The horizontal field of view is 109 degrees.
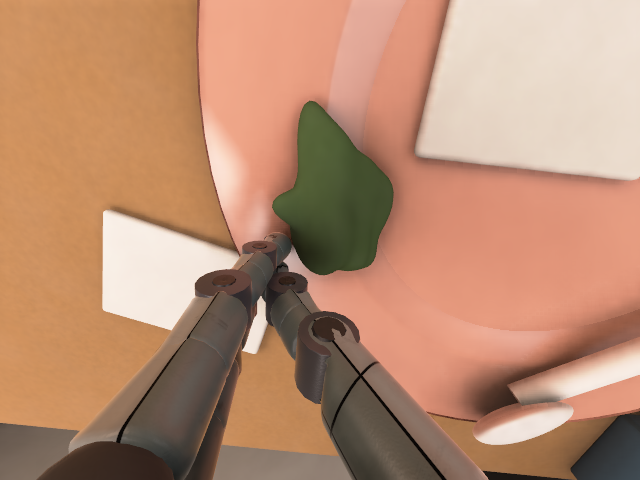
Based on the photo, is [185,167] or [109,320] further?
[109,320]

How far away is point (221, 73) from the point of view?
109mm

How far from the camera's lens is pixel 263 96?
11.3 centimetres

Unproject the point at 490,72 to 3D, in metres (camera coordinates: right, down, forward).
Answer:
(0.084, -0.083, 0.112)

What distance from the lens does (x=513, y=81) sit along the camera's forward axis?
0.113 m

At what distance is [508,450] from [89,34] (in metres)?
0.484

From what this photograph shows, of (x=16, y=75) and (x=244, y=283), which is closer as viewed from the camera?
(x=244, y=283)

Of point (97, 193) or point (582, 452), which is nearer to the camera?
point (97, 193)

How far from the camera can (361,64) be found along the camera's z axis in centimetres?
11.5

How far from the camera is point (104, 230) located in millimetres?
157

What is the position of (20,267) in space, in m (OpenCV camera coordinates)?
(-0.234, 0.021, 0.177)

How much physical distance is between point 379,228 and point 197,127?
125 mm

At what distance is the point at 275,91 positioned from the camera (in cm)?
11.2

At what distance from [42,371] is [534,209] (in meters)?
0.437

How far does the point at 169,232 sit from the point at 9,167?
0.109 meters

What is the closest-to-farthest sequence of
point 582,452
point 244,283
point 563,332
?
point 244,283, point 563,332, point 582,452

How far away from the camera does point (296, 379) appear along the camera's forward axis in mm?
74

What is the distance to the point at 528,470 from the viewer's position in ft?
0.841

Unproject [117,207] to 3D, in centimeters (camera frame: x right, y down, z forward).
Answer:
(-14.0, -2.2, 15.7)

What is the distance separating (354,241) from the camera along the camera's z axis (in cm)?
12.3

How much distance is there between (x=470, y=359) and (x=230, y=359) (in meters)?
0.193

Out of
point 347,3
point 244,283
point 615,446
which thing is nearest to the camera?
point 244,283

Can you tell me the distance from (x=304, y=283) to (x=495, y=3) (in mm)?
153
